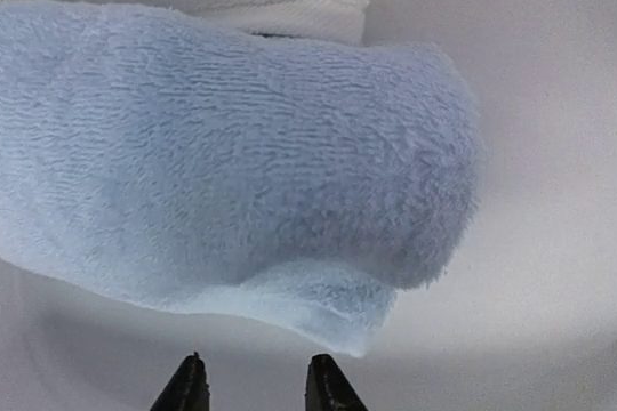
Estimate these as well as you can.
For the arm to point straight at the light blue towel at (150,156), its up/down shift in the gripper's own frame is 5.3cm up.
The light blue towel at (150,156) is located 6.1cm from the end effector's fingertips.
